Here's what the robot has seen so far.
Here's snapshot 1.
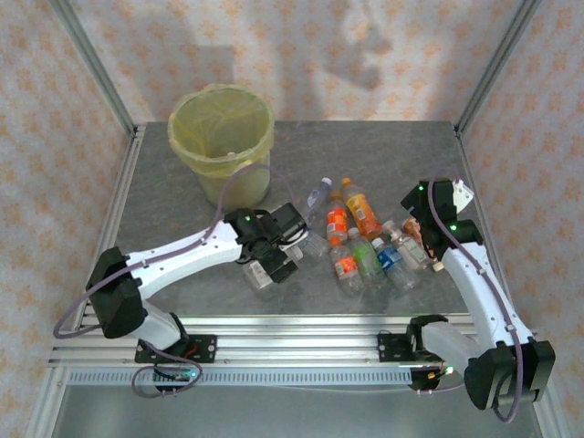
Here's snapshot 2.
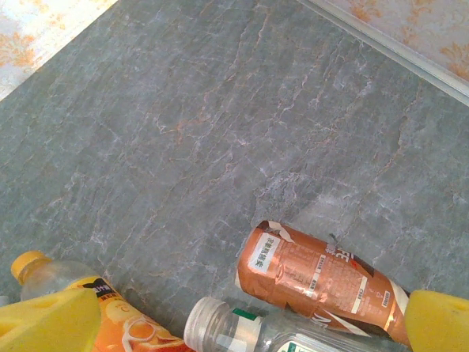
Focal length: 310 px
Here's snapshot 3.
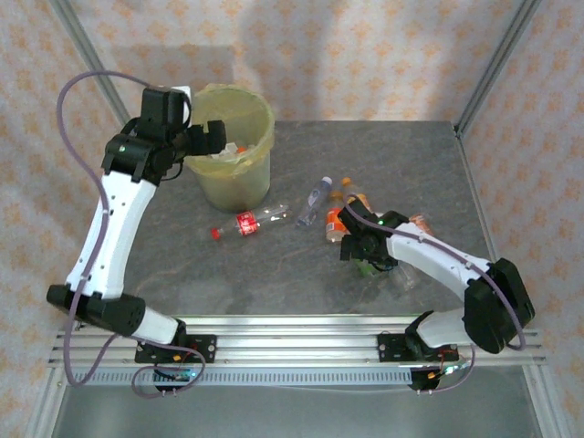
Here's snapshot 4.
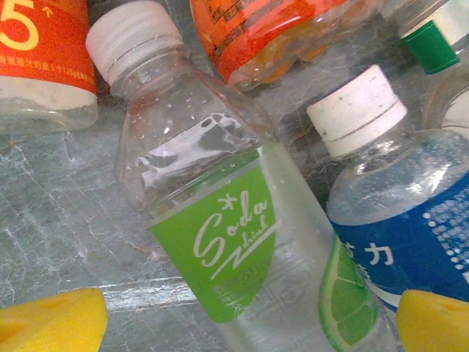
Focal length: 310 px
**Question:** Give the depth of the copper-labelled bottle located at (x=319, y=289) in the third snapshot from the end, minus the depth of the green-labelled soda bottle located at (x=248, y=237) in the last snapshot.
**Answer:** 107 mm

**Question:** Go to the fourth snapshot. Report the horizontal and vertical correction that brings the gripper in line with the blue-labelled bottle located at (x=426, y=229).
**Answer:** Right 53 mm, then up 20 mm

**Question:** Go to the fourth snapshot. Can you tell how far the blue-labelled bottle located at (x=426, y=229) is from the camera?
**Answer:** 94 mm

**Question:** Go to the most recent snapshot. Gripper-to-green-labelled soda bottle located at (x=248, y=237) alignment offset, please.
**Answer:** Left 1 mm, then up 16 mm

